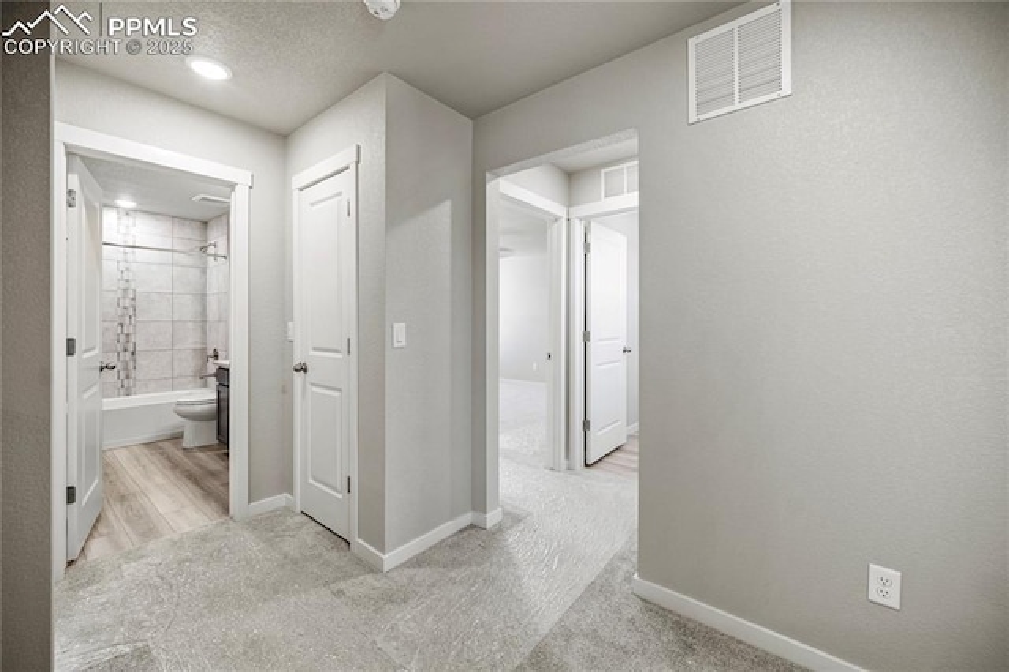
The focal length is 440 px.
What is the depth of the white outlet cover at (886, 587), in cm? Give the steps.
Endpoints: (869, 564), (899, 609)
Physical span ≈ 18.2 cm
Span in pixels = sqrt((899 - 869)^2 + (609 - 564)^2) = 54 px
Distance = focal length * physical span / span in pixels = 440 * 18.2 / 54 = 148.3 cm
